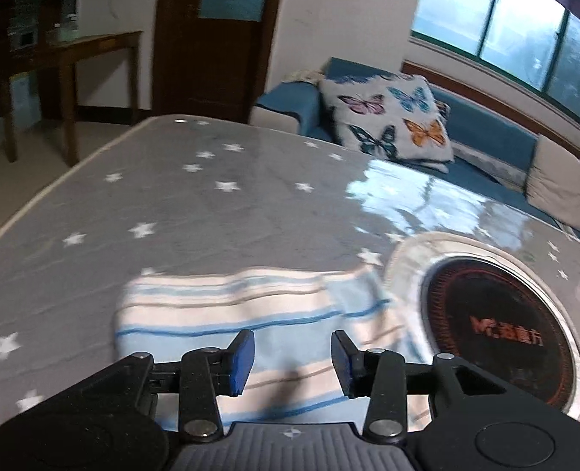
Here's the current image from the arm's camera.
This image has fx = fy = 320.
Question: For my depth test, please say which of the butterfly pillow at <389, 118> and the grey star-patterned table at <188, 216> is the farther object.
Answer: the butterfly pillow

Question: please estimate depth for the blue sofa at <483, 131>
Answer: 1.515 metres

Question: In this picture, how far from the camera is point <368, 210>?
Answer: 0.388 metres

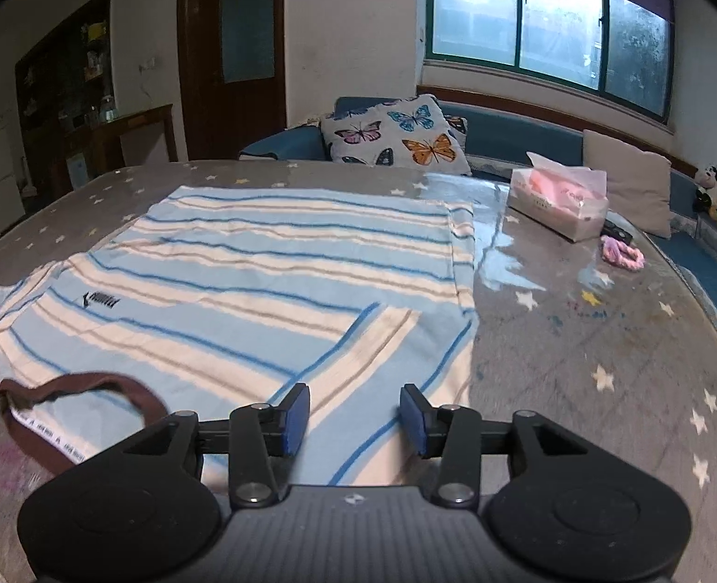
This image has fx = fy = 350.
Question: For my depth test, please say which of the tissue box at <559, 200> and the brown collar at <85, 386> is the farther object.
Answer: the tissue box

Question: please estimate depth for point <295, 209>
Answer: 0.390 metres

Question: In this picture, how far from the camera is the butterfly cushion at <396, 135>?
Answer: 1.406 metres

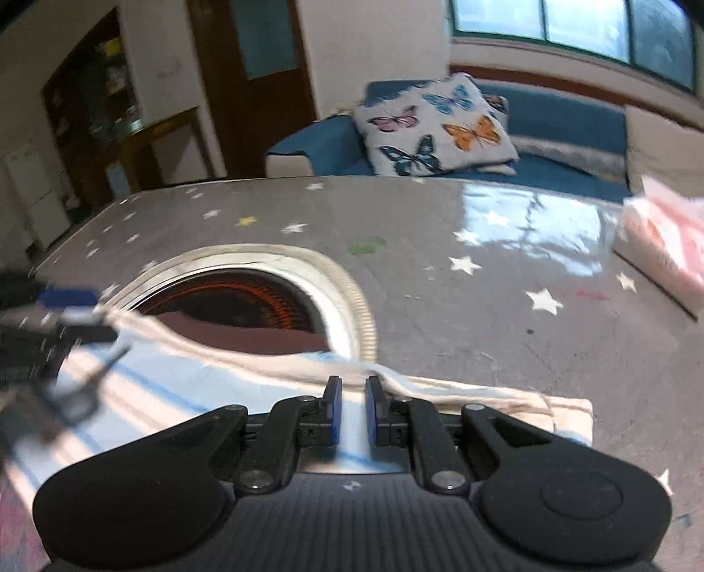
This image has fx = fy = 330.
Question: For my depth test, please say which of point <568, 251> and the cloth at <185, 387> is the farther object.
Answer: point <568, 251>

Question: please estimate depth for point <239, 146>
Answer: 2.152 metres

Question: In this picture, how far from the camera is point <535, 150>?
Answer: 1.232 metres

